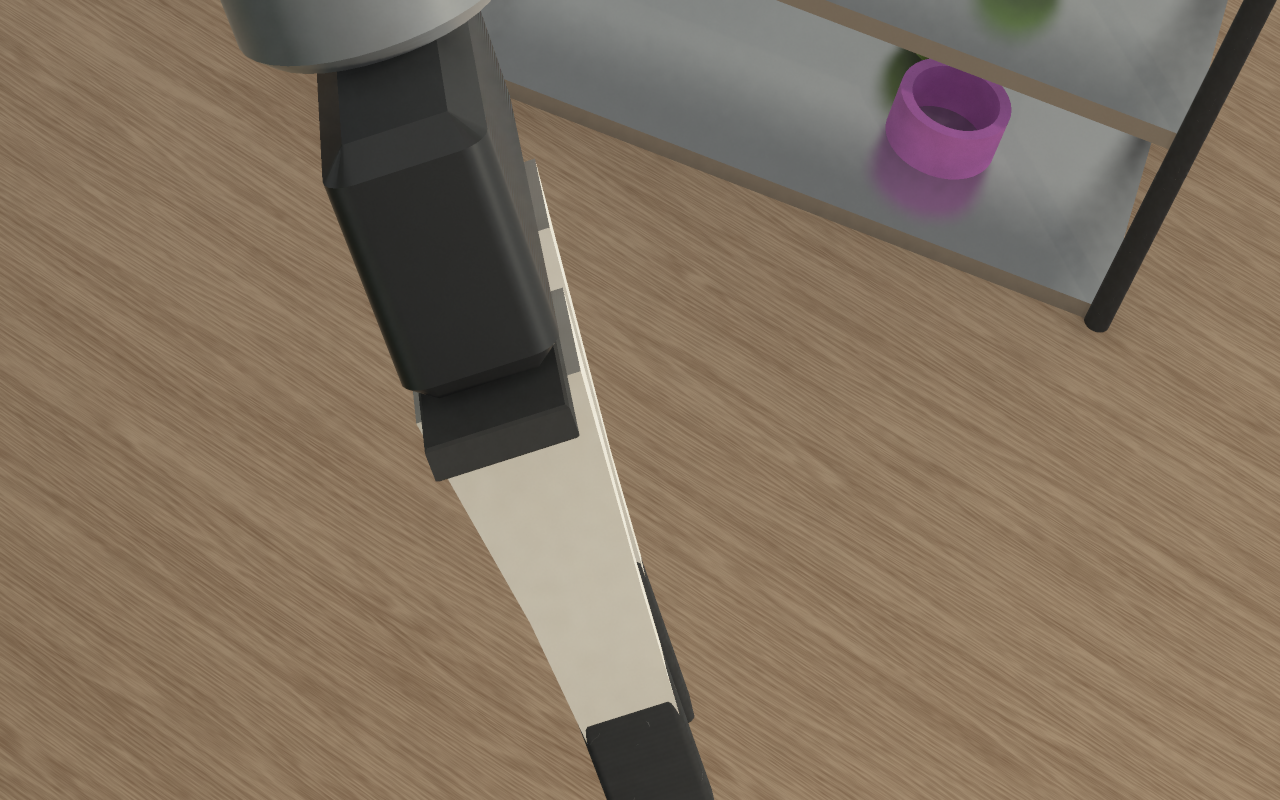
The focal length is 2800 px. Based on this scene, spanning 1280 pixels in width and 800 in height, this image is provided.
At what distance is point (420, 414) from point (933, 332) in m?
1.838

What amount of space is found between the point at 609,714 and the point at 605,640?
0.017 metres

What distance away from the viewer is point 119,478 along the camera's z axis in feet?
6.540

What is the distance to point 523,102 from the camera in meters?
2.317

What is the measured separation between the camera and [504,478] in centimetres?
44.3

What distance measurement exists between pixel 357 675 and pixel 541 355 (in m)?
1.536

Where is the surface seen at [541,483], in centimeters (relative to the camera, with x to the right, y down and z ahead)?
(-1.6, 1.3, 44.6)

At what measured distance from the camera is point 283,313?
2.121 meters

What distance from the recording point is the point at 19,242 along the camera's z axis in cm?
211.2

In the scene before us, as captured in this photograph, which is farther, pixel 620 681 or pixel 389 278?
pixel 620 681

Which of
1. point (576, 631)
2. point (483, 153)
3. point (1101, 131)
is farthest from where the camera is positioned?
point (1101, 131)

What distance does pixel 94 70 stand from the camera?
224.0 centimetres

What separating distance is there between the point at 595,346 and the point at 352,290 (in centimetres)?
19.2

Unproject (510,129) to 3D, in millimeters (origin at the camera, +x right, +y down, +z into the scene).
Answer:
(-21, -45, 464)

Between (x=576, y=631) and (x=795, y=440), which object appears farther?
(x=795, y=440)

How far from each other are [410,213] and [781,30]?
203.9cm

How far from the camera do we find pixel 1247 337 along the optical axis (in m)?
2.319

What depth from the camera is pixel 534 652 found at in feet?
6.471

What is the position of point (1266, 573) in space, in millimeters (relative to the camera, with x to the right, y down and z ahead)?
(483, 134, 2160)

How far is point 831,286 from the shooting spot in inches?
88.88

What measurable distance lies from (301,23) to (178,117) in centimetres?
184.4

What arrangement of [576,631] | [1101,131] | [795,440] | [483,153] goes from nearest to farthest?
[483,153] → [576,631] → [795,440] → [1101,131]

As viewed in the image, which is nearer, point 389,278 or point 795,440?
point 389,278
